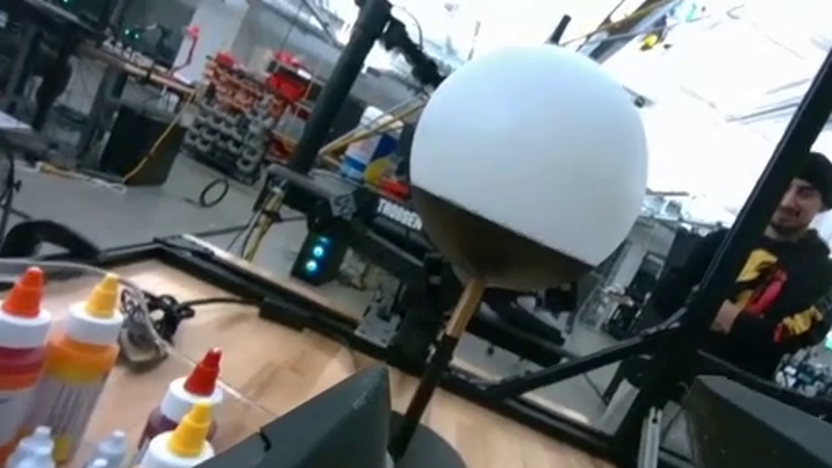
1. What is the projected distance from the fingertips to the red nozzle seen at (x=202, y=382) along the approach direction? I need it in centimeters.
17.6
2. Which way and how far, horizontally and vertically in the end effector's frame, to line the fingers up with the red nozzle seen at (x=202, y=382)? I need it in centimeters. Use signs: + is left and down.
(18.3, 9.5)
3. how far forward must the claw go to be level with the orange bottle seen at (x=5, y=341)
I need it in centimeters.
17.0
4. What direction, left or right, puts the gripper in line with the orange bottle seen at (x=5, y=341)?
left
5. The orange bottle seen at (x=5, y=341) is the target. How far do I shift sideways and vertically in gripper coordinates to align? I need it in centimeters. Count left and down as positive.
(28.5, 6.7)
